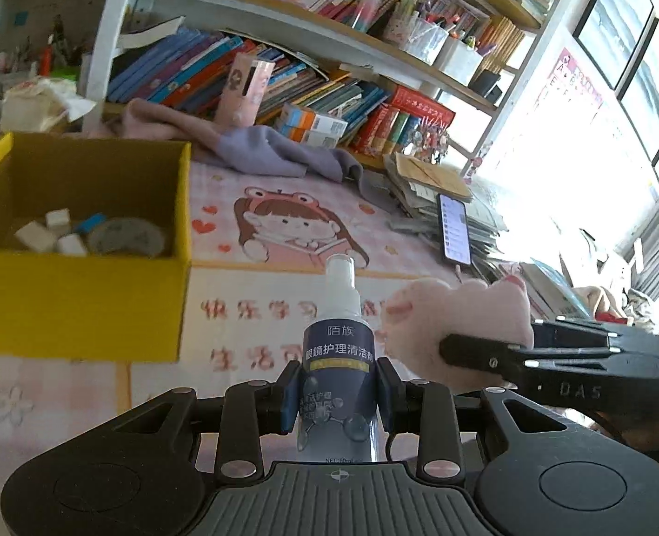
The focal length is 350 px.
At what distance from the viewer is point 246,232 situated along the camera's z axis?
47.4 centimetres

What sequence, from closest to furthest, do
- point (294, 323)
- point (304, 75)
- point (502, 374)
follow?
point (502, 374), point (294, 323), point (304, 75)

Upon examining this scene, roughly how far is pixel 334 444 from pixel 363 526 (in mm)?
65

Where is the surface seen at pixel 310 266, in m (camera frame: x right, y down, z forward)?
(-0.025, -0.003, 0.471)

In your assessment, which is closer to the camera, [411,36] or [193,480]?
[193,480]

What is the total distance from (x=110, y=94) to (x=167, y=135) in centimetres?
22.9

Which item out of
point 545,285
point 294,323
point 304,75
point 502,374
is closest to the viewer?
point 502,374

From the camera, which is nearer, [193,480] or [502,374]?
[193,480]

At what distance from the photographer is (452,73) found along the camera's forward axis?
690mm

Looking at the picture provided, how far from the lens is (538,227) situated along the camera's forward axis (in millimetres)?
1333

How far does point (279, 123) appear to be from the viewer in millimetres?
709

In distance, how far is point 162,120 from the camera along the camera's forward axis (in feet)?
1.727

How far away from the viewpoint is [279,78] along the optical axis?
26.58 inches

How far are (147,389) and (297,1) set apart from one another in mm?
734

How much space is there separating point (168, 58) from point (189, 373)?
0.637 metres

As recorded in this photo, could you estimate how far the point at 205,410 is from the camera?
87 mm

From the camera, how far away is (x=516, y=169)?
1368 mm

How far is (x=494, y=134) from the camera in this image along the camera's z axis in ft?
2.719

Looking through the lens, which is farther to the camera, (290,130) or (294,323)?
(290,130)

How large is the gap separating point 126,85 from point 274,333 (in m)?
0.624

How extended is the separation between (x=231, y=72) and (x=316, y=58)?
1.022 feet

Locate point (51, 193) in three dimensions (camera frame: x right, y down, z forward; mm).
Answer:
(-336, -94, 312)

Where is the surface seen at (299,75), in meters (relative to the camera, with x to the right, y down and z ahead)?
(-0.069, -0.431, 0.691)
